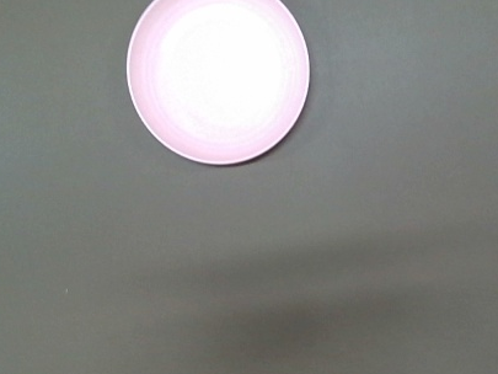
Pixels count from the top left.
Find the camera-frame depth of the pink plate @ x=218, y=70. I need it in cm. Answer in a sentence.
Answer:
Relative to the camera, the pink plate @ x=218, y=70 sits at a depth of 53 cm.
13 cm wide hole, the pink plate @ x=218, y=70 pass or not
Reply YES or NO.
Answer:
NO
